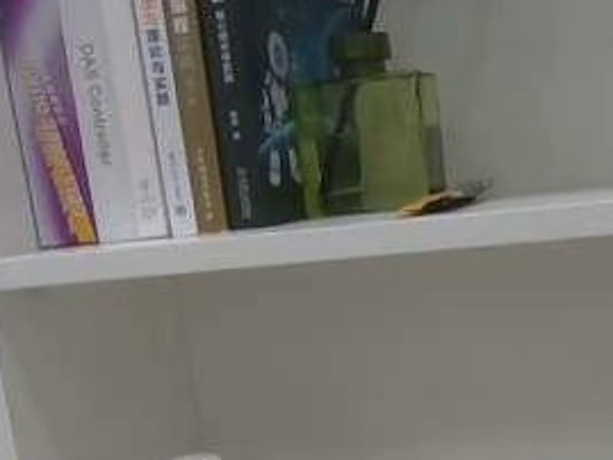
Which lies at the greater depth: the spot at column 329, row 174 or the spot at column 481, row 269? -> Looks like the spot at column 481, row 269.
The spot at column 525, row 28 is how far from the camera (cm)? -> About 68 cm.
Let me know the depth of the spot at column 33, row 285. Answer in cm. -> Roughly 56 cm from the viewpoint.
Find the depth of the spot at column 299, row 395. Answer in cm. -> About 77 cm from the camera.
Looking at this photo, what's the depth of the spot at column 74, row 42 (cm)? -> It's roughly 60 cm from the lens.
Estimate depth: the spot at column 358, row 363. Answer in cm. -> It's roughly 75 cm from the lens.
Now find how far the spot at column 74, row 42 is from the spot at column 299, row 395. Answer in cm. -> They're about 34 cm apart.
